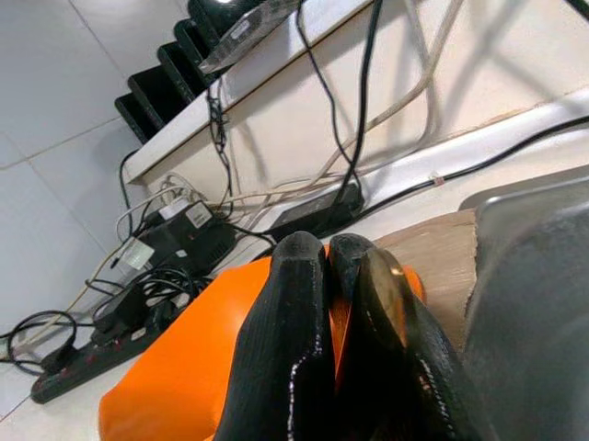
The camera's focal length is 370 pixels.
Say the depth of pixel 49,184. [metres]
0.692

Give me the range from the camera to pixel 504,218. [metres]
0.290

Measure how far pixel 7,195 and pixel 351,291 are from each other. [metres]
0.777

Report the depth value at pixel 351,291. [metres]
0.073

What depth would a depth sensor at the camera report for pixel 581,64 in metres?
0.313

Of pixel 315,63 and pixel 577,45, which sits deeper in the scene?
pixel 315,63

